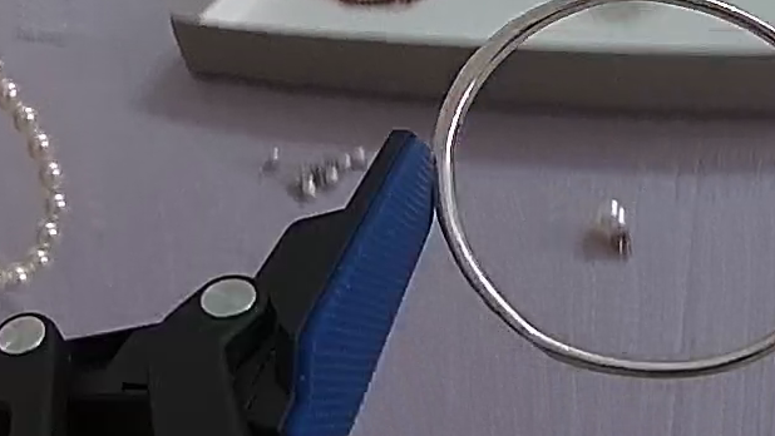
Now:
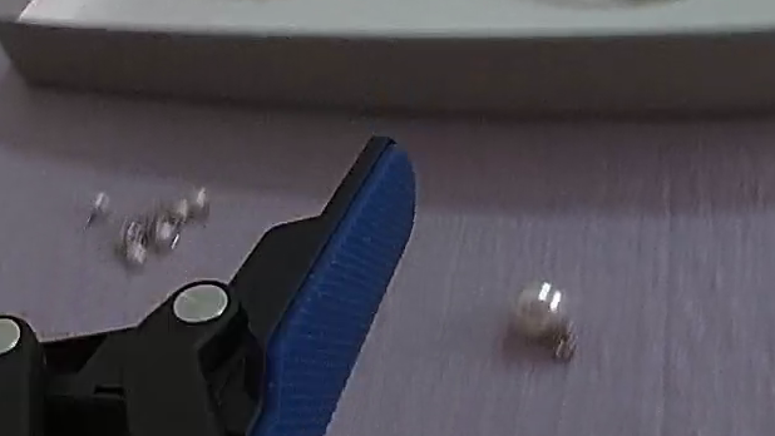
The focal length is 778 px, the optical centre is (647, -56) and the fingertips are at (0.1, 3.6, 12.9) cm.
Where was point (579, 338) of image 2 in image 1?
[633, 246]
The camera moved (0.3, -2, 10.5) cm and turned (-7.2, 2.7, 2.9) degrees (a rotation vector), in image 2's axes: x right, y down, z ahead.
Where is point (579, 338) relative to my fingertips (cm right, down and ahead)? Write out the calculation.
Match in image 1: (633, 246)
Lens distortion: too large to triangulate
Estimated depth ≈ 16.5 cm
Right of the camera ≈ -1.6 cm
Down from the camera ≈ 9.2 cm
From the fingertips = (right, down, depth) - fingertips = (-1.6, 9.2, 16.5) - (0.1, 3.6, 12.9) = (-1.7, 5.6, 3.6) cm
Is that point where the fingertips would close? no
